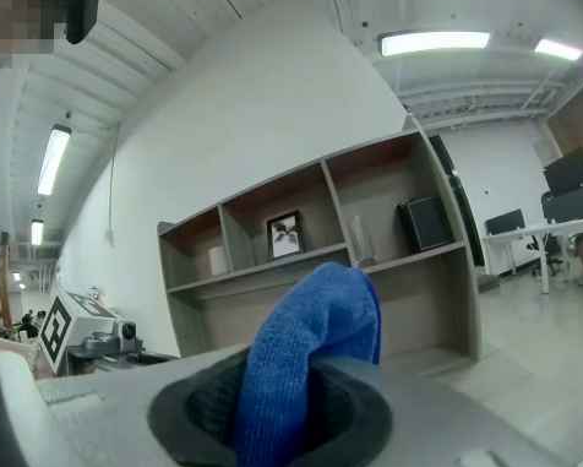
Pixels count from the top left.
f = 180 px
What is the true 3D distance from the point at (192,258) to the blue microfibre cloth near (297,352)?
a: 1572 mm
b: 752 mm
b
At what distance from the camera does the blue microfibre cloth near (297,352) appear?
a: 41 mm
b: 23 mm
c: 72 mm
c
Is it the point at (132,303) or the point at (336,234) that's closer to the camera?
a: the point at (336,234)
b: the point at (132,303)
a
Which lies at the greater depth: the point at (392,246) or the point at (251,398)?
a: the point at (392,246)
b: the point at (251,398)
a
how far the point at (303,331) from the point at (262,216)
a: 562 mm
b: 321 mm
a
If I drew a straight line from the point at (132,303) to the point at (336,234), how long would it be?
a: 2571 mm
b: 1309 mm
b
